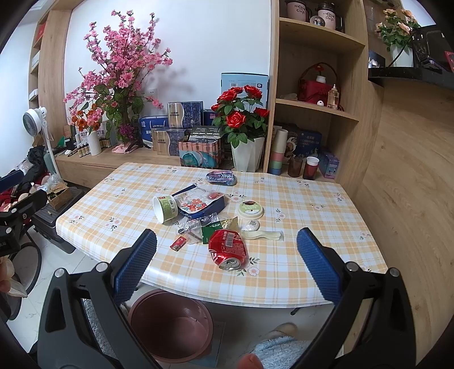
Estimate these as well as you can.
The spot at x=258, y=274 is 0 mm above the table.
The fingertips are 287 mm off the table.
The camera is 384 mm above the table.
